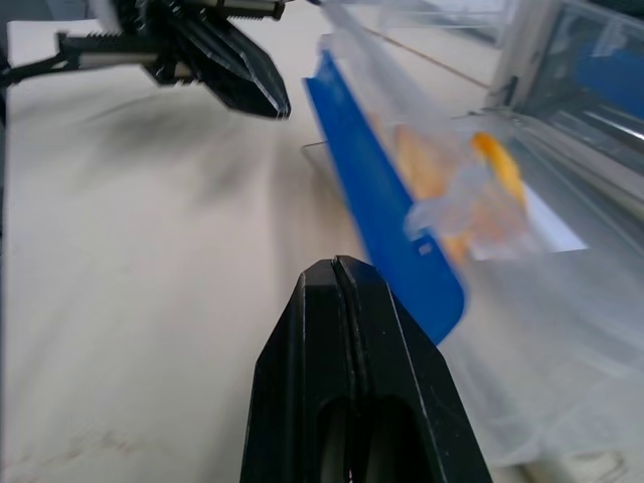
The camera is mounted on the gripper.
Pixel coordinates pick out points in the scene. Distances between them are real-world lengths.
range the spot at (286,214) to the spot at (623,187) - 17.9 cm
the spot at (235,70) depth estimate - 17.8 cm
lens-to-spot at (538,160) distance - 25.3 cm
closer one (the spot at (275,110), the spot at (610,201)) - the spot at (275,110)
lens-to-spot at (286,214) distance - 20.7 cm
